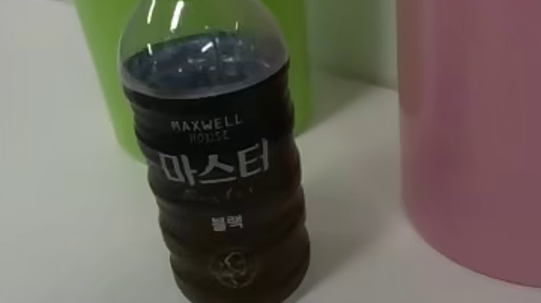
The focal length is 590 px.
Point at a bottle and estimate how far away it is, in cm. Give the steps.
Location: (206, 80)
Edges: (134, 112), (289, 94)
Size in the image = sqrt((289 - 134)^2 + (112 - 94)^2) = 156 px
True size ≈ 6.2 cm
Distance from the camera = focal length * true size / size in the image = 590 * 6.2 / 156 = 23.4 cm
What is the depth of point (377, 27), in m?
0.464
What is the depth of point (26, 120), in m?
0.470
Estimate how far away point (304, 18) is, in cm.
41.2
